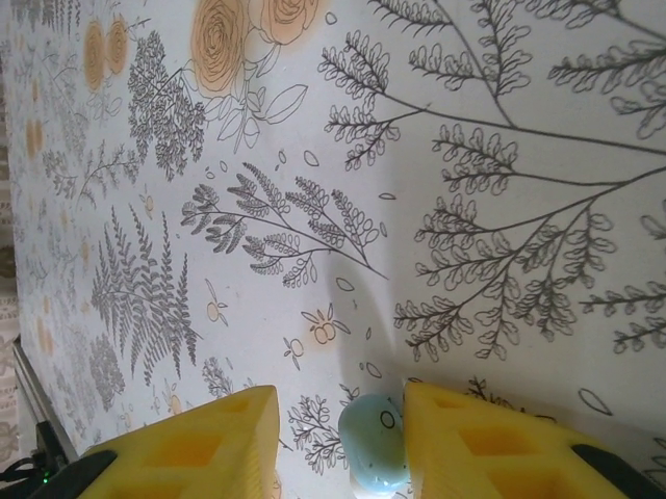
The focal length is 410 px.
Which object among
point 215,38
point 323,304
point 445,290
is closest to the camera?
point 445,290

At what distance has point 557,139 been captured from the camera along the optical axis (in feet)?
0.234

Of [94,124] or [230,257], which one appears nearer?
[230,257]

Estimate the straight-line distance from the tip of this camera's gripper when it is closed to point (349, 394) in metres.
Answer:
0.020

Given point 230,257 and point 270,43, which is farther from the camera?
point 230,257

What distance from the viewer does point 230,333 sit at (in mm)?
155

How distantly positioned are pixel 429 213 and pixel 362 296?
0.029 m

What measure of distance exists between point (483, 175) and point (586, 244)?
0.075 feet

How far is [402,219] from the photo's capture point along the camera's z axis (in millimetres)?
96

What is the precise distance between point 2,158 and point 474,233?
2.270ft

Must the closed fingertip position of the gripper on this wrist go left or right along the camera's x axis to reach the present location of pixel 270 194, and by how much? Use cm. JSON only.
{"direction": "left", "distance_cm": 2.2}

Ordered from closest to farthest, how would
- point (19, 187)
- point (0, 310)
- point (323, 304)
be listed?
point (323, 304)
point (19, 187)
point (0, 310)

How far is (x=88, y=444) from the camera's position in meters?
0.327

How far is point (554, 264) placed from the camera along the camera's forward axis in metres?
0.073

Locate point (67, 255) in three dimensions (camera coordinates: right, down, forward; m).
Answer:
(-0.218, 0.005, 0.326)

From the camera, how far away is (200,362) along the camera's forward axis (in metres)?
0.175

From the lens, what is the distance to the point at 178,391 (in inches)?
7.61

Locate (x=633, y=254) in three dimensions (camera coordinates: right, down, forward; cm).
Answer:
(4.8, 0.1, 6.5)

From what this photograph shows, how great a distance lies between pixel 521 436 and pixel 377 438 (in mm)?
38

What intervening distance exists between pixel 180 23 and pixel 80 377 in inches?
11.55

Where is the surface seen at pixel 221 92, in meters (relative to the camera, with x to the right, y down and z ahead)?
(-0.042, -0.057, 0.147)

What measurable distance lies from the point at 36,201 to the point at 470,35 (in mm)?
451

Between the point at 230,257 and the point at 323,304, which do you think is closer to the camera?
the point at 323,304

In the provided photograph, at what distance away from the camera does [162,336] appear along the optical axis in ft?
0.661

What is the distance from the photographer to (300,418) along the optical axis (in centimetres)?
12.9

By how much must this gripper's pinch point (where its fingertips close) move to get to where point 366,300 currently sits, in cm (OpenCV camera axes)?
(0.7, -2.2, 1.2)

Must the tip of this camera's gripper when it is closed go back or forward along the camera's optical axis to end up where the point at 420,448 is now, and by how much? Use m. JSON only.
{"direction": "back", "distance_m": 0.017}
